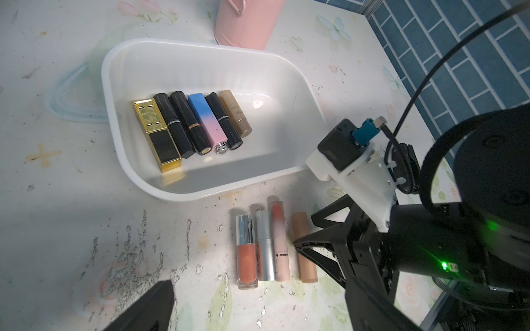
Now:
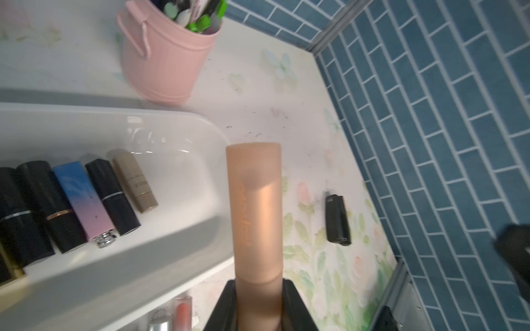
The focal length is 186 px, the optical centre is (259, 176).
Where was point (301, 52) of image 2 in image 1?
[353, 15]
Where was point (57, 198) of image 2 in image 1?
[192, 115]
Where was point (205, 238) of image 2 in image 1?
[286, 163]
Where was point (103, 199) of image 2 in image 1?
[218, 119]
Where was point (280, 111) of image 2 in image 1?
[337, 68]
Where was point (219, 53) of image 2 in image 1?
[279, 20]
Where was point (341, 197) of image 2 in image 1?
[410, 146]
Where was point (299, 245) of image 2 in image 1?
hidden
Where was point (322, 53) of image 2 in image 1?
[375, 13]
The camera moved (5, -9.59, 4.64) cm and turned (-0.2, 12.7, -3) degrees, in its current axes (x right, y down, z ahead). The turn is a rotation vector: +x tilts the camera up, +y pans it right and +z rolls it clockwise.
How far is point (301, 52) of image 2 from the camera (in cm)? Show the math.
Match in image 1: (353, 15)
Lens distortion: small, but non-square pixels can throw off triangulation
Depth by eye ≈ 57.9 cm
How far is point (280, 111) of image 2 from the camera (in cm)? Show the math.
Match in image 1: (337, 68)
Lens distortion: small, but non-square pixels can throw off triangulation
Depth by eye ≈ 42.3 cm
